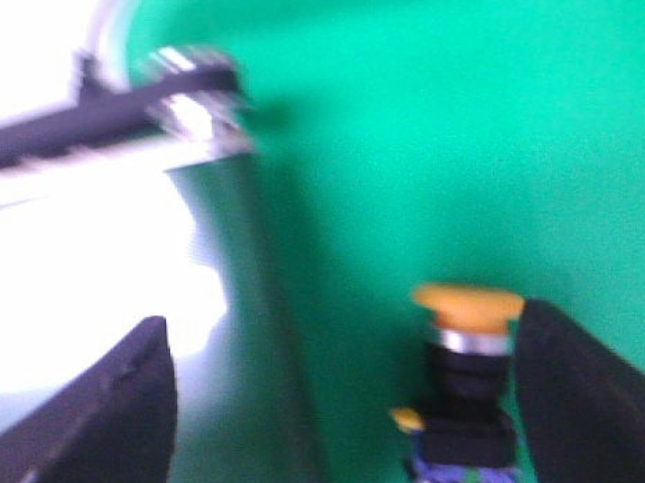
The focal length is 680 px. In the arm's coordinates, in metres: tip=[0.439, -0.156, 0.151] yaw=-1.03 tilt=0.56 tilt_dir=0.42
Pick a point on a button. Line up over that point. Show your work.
Button: pixel (461, 389)
Spot straight below the gripper: (328, 336)
Gap right in the picture ≈ 0.040 m
Gap up in the picture ≈ -0.016 m
Picture right, in the arm's axes = (cos(yaw), sin(yaw)) = (cos(-1.03), sin(-1.03)) = (0.515, -0.857)
Picture up, in the arm's axes = (-sin(yaw), cos(yaw)) = (0.857, 0.515)
Move = gap right × picture right + gap up × picture up = 0.040 × (0.515, -0.857) + (-0.016) × (0.857, 0.515) = (0.007, -0.043) m
Target = tip + move = (0.439, -0.156) + (0.007, -0.043) = (0.446, -0.199) m
Distance to move = √(0.007² + (-0.043)²) = 0.044 m
Lined up to begin with (within 0.02 m)? 0.044 ≥ 0.02, so no
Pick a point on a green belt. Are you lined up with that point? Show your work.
Green belt: pixel (565, 107)
Spot straight below the gripper: (328, 336)
Gap right in the picture ≈ 0.086 m
Gap up in the picture ≈ 0.079 m
Picture right, in the arm's axes = (cos(yaw), sin(yaw)) = (cos(-1.03), sin(-1.03)) = (0.515, -0.857)
Picture up, in the arm's axes = (-sin(yaw), cos(yaw)) = (0.857, 0.515)
Move = gap right × picture right + gap up × picture up = 0.086 × (0.515, -0.857) + 0.079 × (0.857, 0.515) = (0.112, -0.033) m
Target = tip + move = (0.439, -0.156) + (0.112, -0.033) = (0.551, -0.189) m
Distance to move = √(0.112² + (-0.033)²) = 0.117 m
Lined up (within 0.02 m)? 0.117 ≥ 0.02, so no
